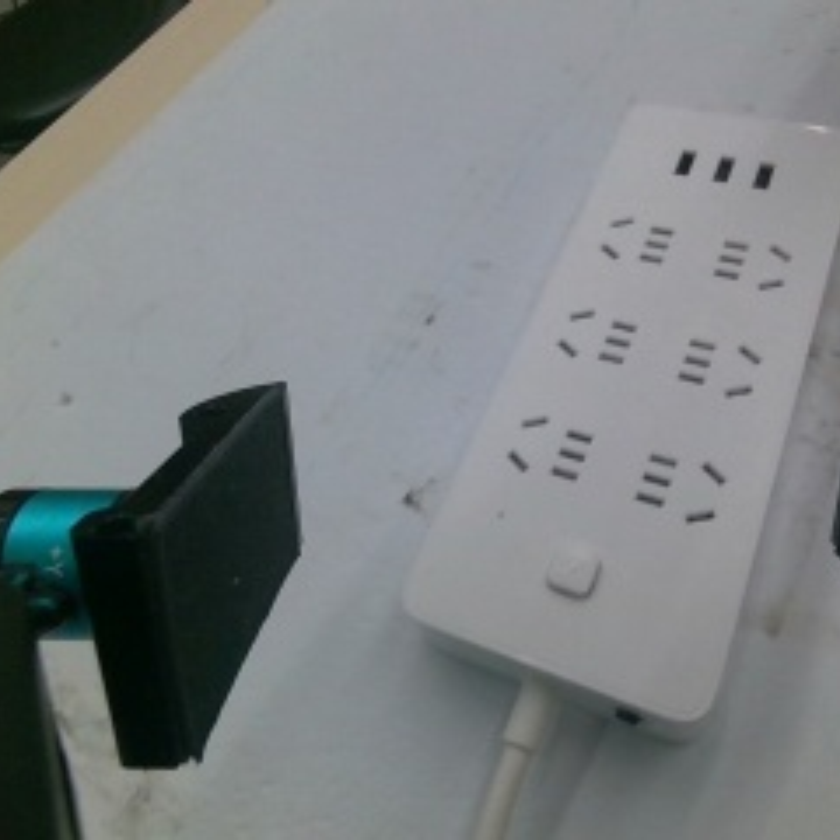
From the image, the width of the power strip is estimated at 8.3 centimetres.
The estimated depth of the power strip from the camera is 20.2 centimetres.
